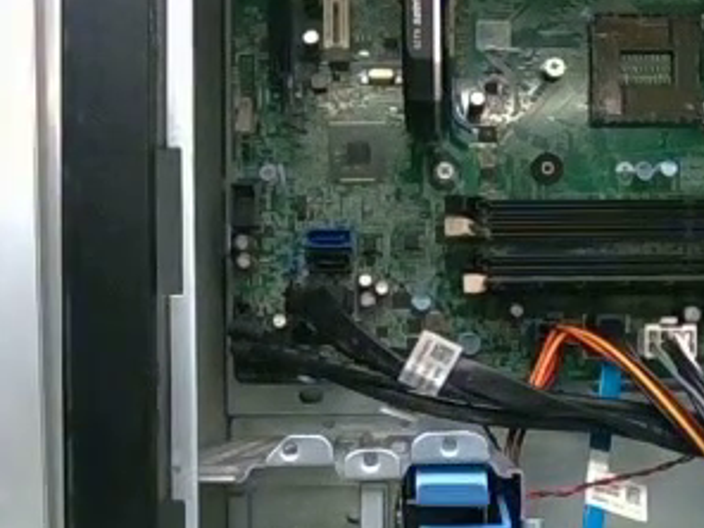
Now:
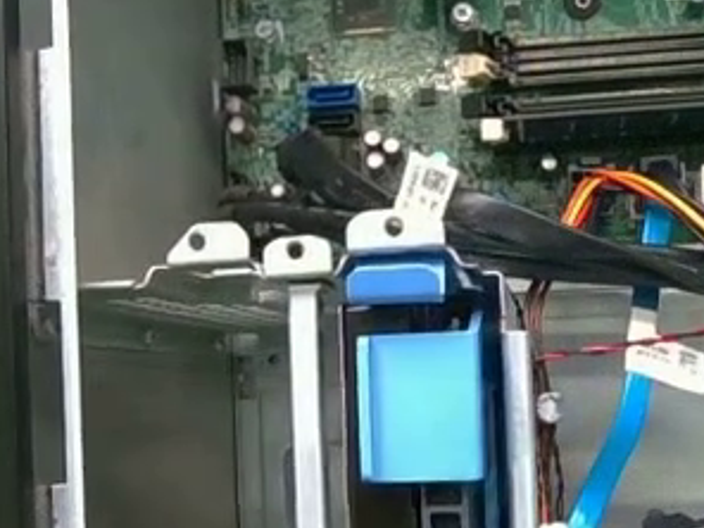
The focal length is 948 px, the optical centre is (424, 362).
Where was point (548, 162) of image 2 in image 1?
[516, 310]
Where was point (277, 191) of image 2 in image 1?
[279, 323]
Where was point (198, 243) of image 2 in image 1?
[290, 450]
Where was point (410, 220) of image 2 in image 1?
[461, 437]
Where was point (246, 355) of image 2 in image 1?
hidden
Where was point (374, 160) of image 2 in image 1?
[366, 299]
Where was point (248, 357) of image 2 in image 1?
hidden
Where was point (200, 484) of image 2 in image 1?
out of view
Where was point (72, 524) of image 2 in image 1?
out of view
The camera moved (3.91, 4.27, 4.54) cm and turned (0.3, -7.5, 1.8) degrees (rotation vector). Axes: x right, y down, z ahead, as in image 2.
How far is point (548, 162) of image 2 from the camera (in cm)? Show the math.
Match in image 1: (516, 310)
Lens distortion: small
Without the rotation = (516, 310) rotated by (-0.3, 7.5, -1.8) degrees = (642, 309)
Parallax in y = 309 - 162 = 147 px
Pixels from centre = 309 - 362 = -53 px
Depth = (focal length * move down - pixels from centre * move ahead) / parallax = (948 * 4.27 - (-53) * 4.54) / 147 = (4047.96 - (-240.62)) / 147 = 4288.58 / 147 = 29.2 cm
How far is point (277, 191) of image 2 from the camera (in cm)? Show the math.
Match in image 1: (279, 323)
Lens distortion: small
Without the rotation = (279, 323) rotated by (-0.3, 7.5, -1.8) degrees = (403, 331)
Parallax in y = 331 - 191 = 140 px
Pixels from centre = 331 - 362 = -31 px
Depth = (focal length * move down - pixels from centre * move ahead) / parallax = (948 * 4.27 - (-31) * 4.54) / 140 = (4047.96 - (-140.74)) / 140 = 4188.7 / 140 = 29.9 cm
